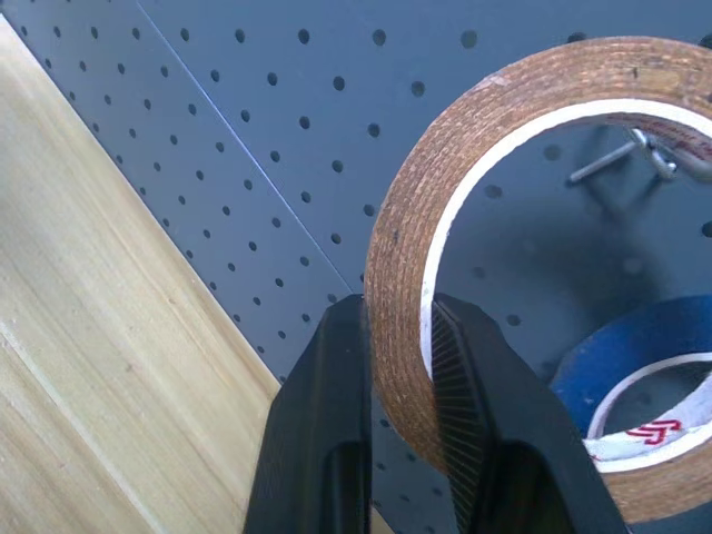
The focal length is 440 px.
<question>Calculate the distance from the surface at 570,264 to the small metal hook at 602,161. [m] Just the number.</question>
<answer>0.037</answer>
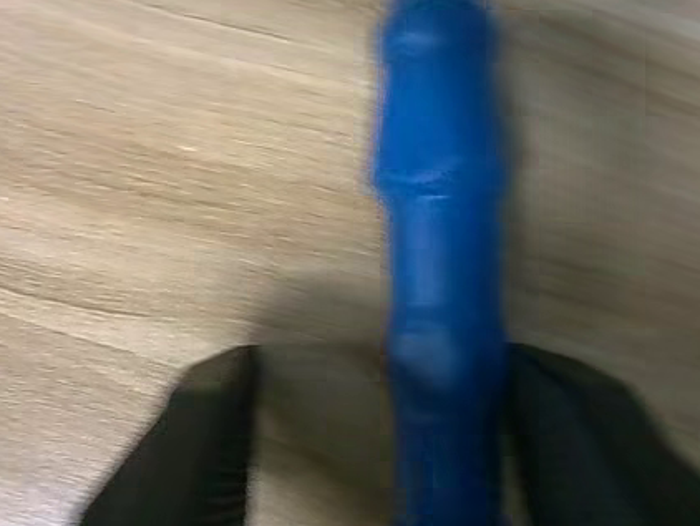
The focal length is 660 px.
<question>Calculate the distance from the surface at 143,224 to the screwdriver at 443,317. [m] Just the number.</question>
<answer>0.050</answer>
